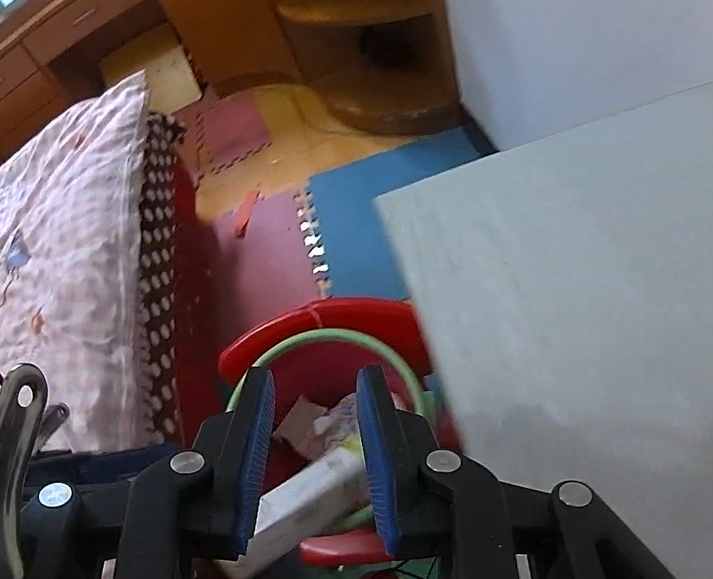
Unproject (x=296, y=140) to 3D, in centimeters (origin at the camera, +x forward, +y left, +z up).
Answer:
(150.7, 21.2, 54.0)

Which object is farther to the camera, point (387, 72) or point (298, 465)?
point (387, 72)

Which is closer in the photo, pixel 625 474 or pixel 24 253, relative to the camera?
pixel 625 474

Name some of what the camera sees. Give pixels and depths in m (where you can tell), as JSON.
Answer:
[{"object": "red bin", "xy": [315, 319], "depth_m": 0.560}, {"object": "long white carton", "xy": [308, 504]}, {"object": "pink checked quilt", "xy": [58, 229], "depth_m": 0.713}, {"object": "pale bench", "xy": [636, 287], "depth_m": 0.190}, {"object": "green ring", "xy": [404, 362]}]

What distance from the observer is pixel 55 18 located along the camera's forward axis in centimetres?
119.2

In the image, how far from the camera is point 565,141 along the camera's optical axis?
0.24 meters

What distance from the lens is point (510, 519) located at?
2.79 inches

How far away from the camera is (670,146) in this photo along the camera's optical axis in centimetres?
22.0

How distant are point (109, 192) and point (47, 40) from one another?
1231 mm

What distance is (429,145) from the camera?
132.5 cm

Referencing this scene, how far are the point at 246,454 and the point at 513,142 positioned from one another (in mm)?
1056

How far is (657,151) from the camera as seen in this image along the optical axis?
22.1 centimetres

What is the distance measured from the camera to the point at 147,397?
652mm

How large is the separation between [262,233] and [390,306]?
33.98 inches

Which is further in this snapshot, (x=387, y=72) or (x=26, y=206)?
(x=387, y=72)

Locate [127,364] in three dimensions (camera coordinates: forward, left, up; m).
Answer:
(0.608, 0.356, -0.122)

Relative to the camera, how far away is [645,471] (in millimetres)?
149

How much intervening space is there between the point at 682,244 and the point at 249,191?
1.39m
